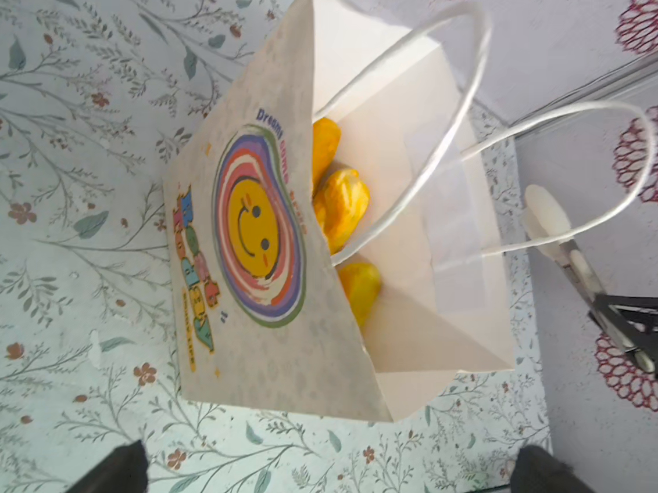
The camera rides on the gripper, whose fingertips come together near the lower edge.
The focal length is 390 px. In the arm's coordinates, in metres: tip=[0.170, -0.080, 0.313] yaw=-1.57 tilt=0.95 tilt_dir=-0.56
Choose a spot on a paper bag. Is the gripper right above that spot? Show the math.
Paper bag: at (274, 348)
Where the gripper would land: (103, 401)
Error right in the image ≈ 0.059 m
Error up in the image ≈ 0.035 m
Image right, in the arm's axes = (cos(yaw), sin(yaw)) = (cos(-1.57), sin(-1.57)) = (0.001, -1.000)
Image up, in the arm's axes = (-sin(yaw), cos(yaw)) = (1.000, 0.001)
Move = error right · image right + error up · image up = 0.059 · (0.001, -1.000) + 0.035 · (1.000, 0.001) = (0.035, -0.059) m
Goal = tip + move = (0.170, -0.080) + (0.035, -0.059) = (0.205, -0.139) m
Distance to move = √(0.035² + (-0.059)²) = 0.069 m
Lined up (within 0.02 m)? 0.069 ≥ 0.02, so no
